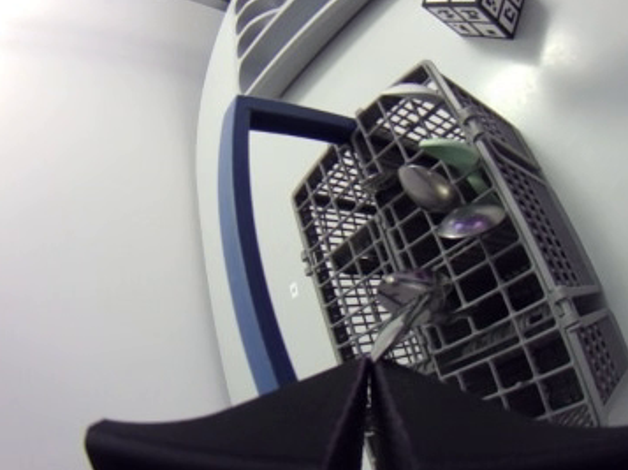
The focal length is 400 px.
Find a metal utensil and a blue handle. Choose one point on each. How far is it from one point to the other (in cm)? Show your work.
Metal utensil: at (474, 219), depth ≈ 17.5 cm
Blue handle: at (257, 115), depth ≈ 19.7 cm
Offset across the image ≈ 12.2 cm
Depth offset = 19.7 − 17.5 = 2.2 cm
Straight-line distance = √(offset across the image² + depth offset²) = √(12.2² + 2.2²) = 12.4 cm
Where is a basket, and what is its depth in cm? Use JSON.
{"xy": [528, 347], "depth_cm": 16.4}
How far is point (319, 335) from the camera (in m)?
0.459
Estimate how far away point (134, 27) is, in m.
0.835
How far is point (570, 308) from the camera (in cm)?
15.4
